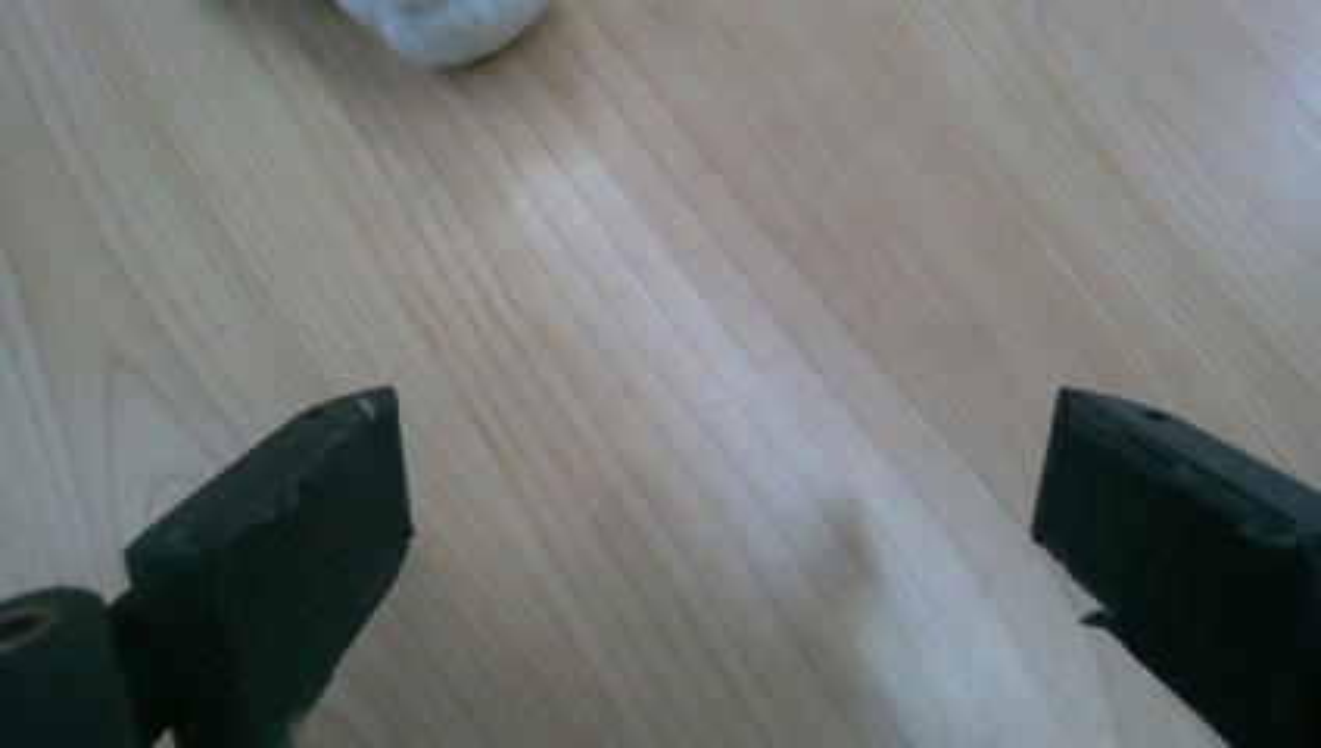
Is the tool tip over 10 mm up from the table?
Yes.
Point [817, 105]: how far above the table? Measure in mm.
0 mm.
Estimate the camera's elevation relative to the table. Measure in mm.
137 mm.
